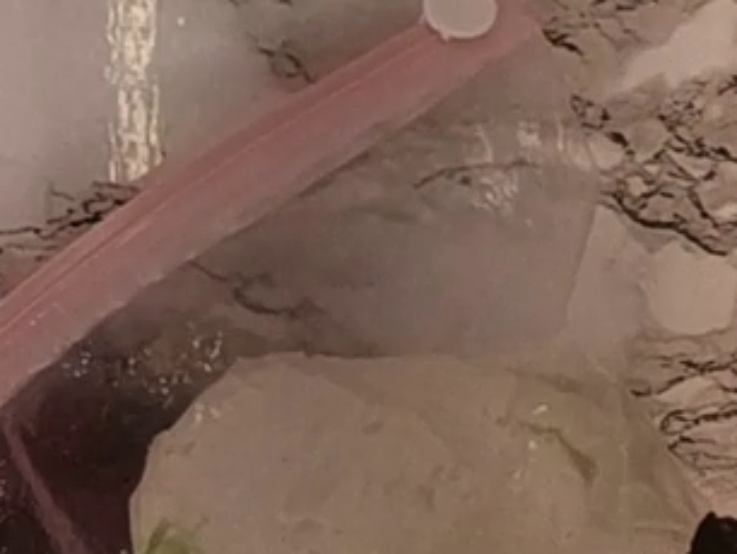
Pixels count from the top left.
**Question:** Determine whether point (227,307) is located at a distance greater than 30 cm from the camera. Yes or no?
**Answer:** no

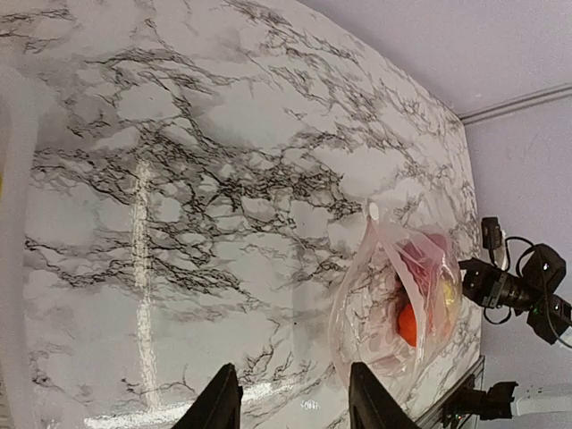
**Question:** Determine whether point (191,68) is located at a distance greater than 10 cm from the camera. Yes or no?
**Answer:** yes

